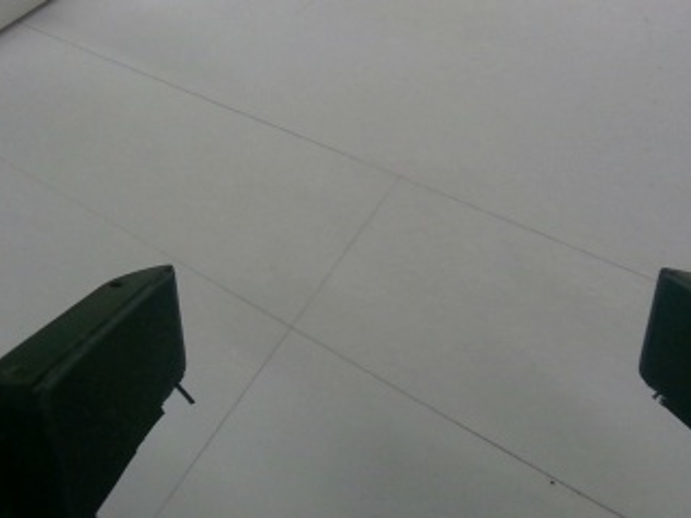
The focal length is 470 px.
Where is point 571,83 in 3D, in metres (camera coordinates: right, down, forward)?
(0.125, -0.097, 0.253)

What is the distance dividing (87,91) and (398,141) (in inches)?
7.90

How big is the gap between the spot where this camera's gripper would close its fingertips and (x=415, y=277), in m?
0.10

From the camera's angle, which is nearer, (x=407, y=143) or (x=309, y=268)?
(x=309, y=268)

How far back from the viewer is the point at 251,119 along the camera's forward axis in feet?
0.88

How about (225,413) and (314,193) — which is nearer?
(225,413)

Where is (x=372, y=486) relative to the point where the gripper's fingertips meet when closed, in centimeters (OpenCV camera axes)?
(-0.4, 7.5, 5.5)

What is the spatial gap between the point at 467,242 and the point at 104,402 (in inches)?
6.74

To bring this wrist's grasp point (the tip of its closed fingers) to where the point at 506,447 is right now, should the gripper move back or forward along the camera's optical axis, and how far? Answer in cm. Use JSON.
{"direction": "forward", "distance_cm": 5.5}

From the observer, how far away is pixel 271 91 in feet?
0.91

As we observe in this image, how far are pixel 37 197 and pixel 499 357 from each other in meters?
0.25

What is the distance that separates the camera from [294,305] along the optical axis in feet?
0.68

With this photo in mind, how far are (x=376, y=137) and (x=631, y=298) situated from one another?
14.4cm

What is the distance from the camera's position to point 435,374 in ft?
0.60

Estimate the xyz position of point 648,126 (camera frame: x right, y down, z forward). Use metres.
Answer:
(0.155, -0.068, 0.231)

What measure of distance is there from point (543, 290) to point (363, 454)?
9.9 centimetres

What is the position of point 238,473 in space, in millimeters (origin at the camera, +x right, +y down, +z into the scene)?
(-39, 80, 175)

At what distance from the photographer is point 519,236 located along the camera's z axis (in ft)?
0.69

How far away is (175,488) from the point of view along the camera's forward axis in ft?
0.57

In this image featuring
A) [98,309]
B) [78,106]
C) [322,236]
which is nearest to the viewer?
[98,309]

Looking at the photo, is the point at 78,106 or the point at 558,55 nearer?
the point at 558,55

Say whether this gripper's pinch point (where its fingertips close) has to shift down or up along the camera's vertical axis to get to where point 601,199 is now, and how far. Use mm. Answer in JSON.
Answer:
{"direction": "up", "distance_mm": 34}

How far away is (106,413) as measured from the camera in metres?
0.07

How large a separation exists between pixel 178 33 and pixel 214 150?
0.12 metres

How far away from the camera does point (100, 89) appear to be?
0.30 m

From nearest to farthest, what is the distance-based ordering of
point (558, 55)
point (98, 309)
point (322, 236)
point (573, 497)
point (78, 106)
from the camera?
1. point (98, 309)
2. point (573, 497)
3. point (322, 236)
4. point (558, 55)
5. point (78, 106)

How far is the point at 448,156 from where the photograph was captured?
0.24m
